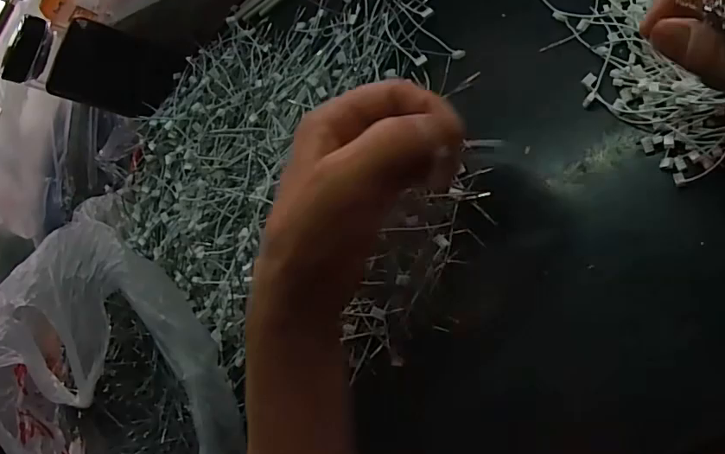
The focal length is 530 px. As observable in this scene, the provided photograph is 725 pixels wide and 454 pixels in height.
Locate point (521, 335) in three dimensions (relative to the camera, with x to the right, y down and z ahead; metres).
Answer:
(0.101, 0.069, 0.323)

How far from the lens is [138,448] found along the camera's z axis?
43.8cm

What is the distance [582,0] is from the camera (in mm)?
311

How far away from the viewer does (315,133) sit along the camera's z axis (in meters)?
0.245

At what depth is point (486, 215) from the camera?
1.075 feet

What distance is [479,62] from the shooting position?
35.0 cm

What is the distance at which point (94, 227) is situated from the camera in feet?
1.346

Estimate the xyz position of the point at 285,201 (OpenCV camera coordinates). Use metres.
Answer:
(-0.035, -0.012, 0.236)

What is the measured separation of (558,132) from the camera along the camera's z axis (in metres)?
0.307

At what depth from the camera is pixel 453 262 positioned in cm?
33.1

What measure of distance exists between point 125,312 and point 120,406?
87mm

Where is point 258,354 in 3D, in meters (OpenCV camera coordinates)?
(-0.055, 0.060, 0.258)

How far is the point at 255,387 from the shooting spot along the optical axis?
26.4 cm
